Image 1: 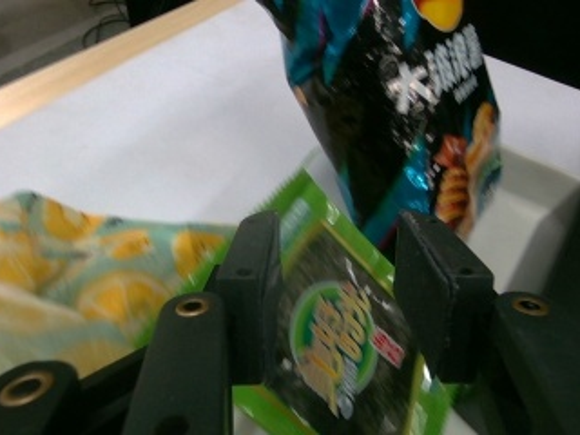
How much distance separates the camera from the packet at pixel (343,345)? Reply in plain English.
Its depth is about 181 mm.

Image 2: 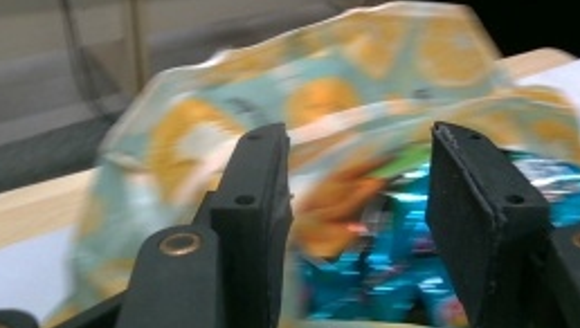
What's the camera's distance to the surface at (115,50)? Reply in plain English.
Estimated at 1425 mm.

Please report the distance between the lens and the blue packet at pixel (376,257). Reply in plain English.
Looks like 164 mm.

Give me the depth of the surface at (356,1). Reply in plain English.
1926 mm.

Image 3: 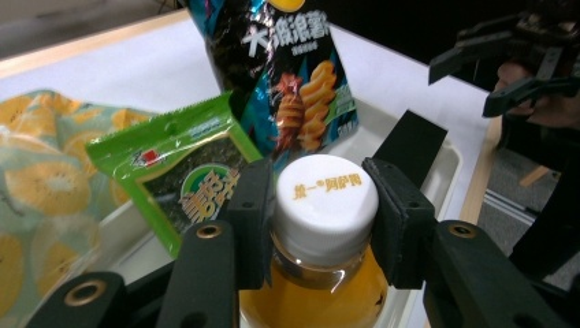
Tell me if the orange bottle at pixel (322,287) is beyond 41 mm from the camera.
yep

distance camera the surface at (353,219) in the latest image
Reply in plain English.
The depth is 80 mm.

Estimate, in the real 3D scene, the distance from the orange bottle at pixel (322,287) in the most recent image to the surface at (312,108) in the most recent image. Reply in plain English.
~218 mm

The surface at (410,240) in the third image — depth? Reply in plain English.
Approximately 75 mm.

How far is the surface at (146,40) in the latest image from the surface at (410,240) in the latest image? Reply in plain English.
Straight line: 493 mm.

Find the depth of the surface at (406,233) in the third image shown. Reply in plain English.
Looks like 74 mm.

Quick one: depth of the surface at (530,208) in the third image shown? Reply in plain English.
Looks like 1330 mm.

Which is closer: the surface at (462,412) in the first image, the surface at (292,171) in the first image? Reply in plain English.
It looks like the surface at (462,412) in the first image is nearer.

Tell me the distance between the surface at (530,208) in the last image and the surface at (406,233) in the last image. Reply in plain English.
It comes to 1650 mm.

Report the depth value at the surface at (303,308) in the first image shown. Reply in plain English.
About 177 mm from the camera.

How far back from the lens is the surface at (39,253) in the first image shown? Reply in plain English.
I'd estimate 195 mm.

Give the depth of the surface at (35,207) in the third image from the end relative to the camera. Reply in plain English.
Close to 208 mm.

